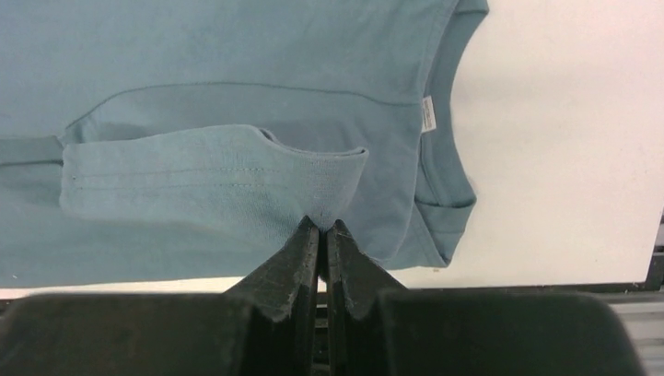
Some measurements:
The nearer to the camera, of the surface at (164, 270) and the surface at (13, 370), is the surface at (13, 370).
The range from the camera to the surface at (433, 280) is three hundred fifty-four millimetres.
The distance from the camera to the surface at (271, 112) is two hundred ninety-seven millimetres.
